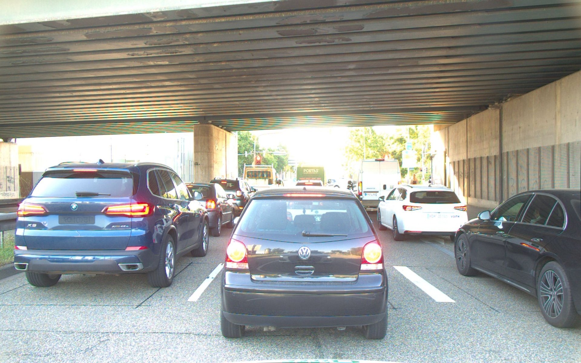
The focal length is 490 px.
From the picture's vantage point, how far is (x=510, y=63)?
16088 millimetres

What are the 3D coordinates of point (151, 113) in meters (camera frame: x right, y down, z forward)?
(-7.99, -3.45, 27.15)

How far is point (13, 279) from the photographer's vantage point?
7.57 metres

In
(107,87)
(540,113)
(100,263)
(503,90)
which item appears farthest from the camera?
(503,90)

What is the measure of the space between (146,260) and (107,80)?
13177 mm

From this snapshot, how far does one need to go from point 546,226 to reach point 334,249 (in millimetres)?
3189

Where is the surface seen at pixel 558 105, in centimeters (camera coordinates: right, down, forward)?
(886, -236, 1647)

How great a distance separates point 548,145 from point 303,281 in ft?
51.4

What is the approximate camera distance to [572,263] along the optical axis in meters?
5.10

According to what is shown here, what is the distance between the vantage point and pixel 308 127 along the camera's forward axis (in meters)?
36.5

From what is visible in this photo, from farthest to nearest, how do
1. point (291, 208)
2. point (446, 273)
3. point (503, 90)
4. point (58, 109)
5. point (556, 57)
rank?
1. point (58, 109)
2. point (503, 90)
3. point (556, 57)
4. point (446, 273)
5. point (291, 208)

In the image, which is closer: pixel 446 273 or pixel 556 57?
pixel 446 273

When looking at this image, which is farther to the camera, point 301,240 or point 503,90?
point 503,90

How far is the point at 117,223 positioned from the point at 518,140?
17819 mm

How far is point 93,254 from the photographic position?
6128 millimetres

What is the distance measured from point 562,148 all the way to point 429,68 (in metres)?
5.03

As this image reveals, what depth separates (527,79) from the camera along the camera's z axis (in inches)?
735

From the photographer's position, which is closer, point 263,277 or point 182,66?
point 263,277

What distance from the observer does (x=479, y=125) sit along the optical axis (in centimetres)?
2471

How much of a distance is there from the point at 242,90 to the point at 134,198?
47.1ft

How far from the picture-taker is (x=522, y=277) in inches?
250

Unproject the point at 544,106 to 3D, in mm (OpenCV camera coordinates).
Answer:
(8873, -2451, 17364)

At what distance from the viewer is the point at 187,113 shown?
27.3 metres
